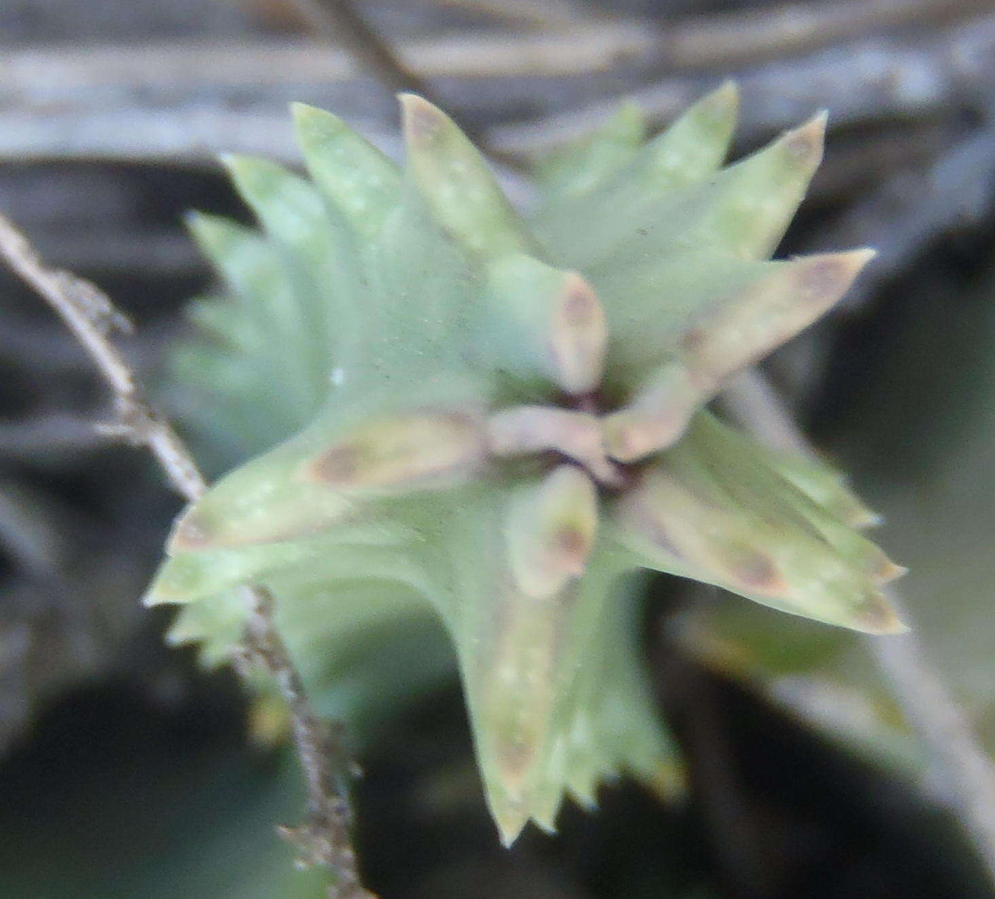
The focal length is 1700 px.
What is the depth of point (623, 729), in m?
0.06
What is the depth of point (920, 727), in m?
0.06
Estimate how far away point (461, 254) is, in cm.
4.5
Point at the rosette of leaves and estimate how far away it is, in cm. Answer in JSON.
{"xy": [507, 430], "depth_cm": 4.2}
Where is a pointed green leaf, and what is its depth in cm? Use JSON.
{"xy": [459, 181], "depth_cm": 4.5}
